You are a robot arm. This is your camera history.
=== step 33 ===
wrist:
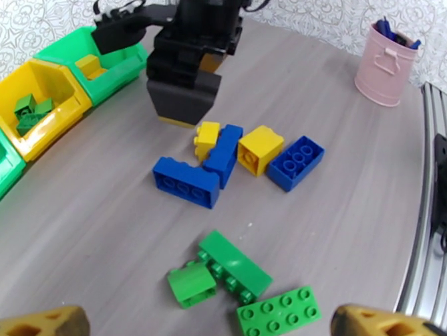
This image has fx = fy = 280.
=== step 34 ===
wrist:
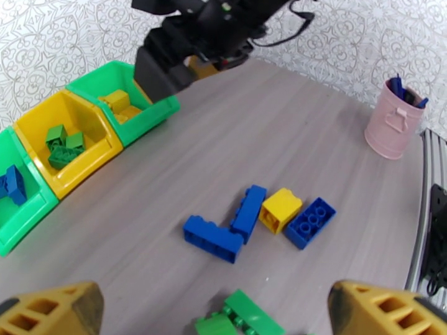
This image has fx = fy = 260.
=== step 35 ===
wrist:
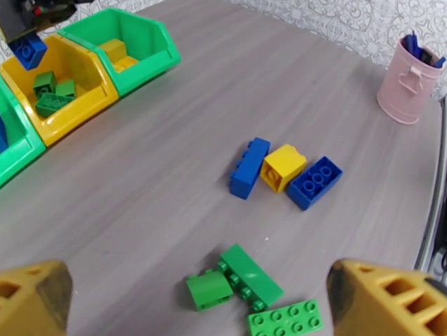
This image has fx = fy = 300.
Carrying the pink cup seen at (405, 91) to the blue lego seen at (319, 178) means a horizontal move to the left in the frame.
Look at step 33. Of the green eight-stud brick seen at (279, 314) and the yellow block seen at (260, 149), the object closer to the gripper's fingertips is the green eight-stud brick.
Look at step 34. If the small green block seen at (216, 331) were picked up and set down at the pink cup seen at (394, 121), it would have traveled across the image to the right.
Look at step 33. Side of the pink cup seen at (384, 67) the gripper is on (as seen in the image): left
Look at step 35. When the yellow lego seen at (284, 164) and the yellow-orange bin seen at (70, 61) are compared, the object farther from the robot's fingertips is the yellow-orange bin.
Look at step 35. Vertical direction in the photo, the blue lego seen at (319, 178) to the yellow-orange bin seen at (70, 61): up.
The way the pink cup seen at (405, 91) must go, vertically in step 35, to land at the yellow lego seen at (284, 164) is down.
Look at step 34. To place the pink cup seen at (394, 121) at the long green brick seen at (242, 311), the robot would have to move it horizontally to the left in the image.
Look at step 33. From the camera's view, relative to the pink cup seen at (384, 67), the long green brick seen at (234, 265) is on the left.
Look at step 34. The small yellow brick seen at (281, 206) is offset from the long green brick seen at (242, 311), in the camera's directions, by 0.053 m to the right, 0.088 m up and 0.077 m forward.
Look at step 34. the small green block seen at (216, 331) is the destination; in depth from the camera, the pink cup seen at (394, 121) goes closer
